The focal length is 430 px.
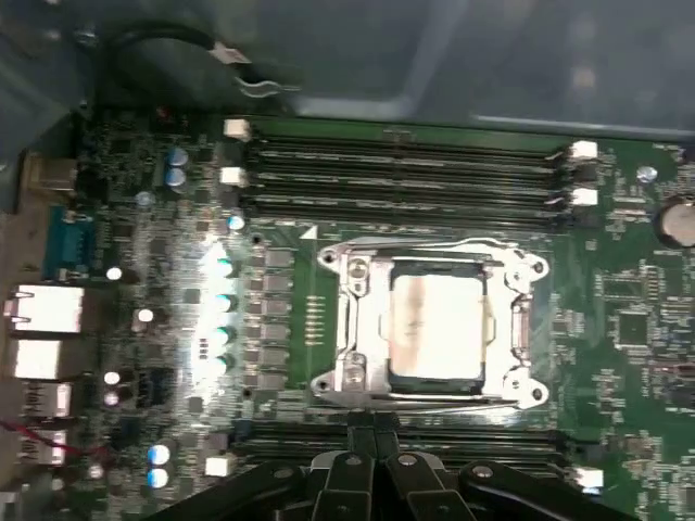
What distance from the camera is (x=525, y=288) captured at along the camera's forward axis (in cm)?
19.0

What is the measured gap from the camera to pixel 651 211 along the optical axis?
7.92 inches

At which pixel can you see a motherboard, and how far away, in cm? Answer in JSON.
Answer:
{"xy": [631, 327], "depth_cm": 19.6}

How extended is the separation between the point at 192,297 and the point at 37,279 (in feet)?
0.196

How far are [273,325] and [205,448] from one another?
6.1 centimetres

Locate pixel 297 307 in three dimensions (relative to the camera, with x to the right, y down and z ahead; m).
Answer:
(-0.022, 0.018, 0.190)

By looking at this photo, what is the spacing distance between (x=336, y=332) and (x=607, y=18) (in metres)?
0.146

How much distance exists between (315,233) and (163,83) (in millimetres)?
87

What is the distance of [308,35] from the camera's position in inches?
5.73

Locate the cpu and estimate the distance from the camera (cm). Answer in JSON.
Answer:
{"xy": [436, 327], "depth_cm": 18.4}

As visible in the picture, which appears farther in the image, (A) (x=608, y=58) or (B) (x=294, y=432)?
(B) (x=294, y=432)

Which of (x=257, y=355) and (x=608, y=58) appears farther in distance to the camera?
(x=257, y=355)

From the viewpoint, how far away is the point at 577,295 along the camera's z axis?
19.6 cm

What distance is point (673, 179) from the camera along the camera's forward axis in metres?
0.203

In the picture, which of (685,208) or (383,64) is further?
(685,208)

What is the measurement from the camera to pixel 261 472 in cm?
10.5

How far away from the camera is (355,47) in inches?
5.93

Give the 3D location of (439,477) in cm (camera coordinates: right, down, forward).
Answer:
(2.3, 5.3, 10.7)

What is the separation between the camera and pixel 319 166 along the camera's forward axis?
193mm
